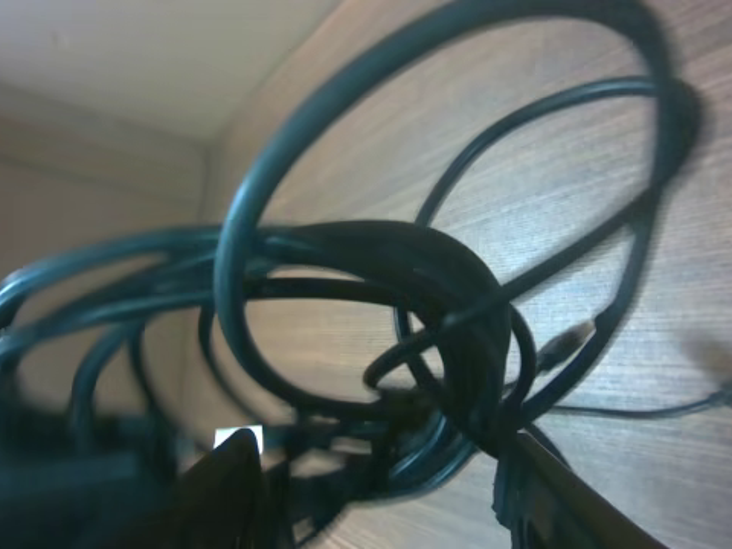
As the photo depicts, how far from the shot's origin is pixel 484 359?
4.25 inches

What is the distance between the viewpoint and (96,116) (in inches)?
31.73

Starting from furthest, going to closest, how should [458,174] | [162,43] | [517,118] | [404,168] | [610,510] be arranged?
[162,43] → [404,168] → [458,174] → [517,118] → [610,510]

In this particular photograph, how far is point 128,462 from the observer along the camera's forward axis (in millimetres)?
106

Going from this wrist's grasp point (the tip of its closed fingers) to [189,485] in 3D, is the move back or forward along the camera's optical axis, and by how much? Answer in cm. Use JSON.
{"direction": "back", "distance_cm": 2.5}

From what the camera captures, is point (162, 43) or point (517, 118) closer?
point (517, 118)

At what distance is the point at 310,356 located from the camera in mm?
479

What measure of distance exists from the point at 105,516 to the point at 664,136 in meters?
0.253

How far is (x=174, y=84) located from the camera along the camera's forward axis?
71.7 centimetres

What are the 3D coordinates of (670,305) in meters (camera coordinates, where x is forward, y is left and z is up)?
(0.213, -0.135, -0.014)

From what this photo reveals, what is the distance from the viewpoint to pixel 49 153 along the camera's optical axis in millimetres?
767

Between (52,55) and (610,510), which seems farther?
(52,55)

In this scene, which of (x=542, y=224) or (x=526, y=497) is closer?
(x=526, y=497)

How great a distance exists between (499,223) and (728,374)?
0.146 m

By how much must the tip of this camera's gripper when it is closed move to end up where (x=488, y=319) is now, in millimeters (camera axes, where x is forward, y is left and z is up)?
(11, -23, 25)

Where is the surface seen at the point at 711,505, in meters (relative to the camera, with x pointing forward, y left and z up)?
(0.191, -0.138, -0.092)

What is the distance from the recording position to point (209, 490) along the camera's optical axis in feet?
0.227

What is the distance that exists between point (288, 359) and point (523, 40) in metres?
0.362

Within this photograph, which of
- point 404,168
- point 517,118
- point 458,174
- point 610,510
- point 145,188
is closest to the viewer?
point 610,510

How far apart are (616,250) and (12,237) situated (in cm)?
80.3

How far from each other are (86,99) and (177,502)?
869 millimetres

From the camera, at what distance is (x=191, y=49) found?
63.9cm

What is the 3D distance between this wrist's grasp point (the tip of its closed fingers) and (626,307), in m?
0.182

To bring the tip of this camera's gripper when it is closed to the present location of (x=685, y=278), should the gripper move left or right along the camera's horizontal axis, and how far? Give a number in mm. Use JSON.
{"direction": "right", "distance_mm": 136}

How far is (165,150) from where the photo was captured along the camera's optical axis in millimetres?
853

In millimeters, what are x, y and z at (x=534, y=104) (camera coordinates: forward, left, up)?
(291, -101, 102)

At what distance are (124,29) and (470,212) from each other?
1.741 feet
